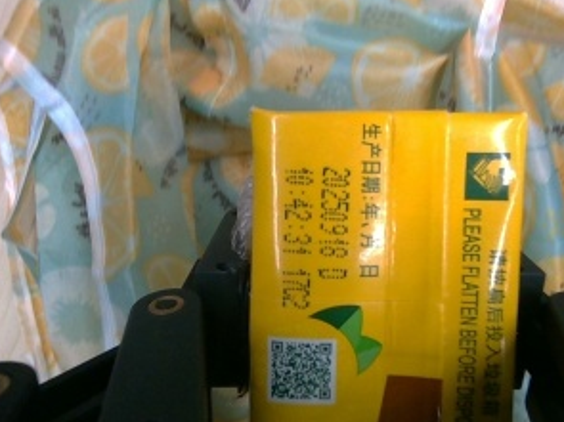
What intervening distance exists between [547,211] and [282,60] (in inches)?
4.70

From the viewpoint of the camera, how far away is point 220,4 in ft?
0.555

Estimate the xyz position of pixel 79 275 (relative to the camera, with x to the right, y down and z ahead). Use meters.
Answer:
(-0.080, 0.026, 0.171)

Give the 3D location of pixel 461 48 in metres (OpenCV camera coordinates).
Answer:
(0.072, -0.065, 0.160)

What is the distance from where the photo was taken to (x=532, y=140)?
0.155m

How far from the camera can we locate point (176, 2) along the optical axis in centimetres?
18.0

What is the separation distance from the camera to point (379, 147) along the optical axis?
0.068 meters

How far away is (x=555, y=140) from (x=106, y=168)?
0.186 meters

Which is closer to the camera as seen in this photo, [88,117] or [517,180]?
[517,180]

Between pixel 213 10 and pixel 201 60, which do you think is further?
pixel 201 60

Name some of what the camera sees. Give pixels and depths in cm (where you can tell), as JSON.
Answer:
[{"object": "lemon-print cloth bag", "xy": [146, 123]}, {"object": "yellow drink carton", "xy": [387, 266], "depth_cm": 6.8}]

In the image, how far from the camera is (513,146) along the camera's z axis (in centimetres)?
6.6

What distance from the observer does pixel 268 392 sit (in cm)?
7.1

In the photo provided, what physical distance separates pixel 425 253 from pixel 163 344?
4.4 centimetres

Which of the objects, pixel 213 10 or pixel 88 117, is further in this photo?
pixel 213 10

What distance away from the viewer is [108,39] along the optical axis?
154 millimetres

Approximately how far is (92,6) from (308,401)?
0.513 feet

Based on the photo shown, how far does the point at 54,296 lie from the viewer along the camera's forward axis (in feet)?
0.553
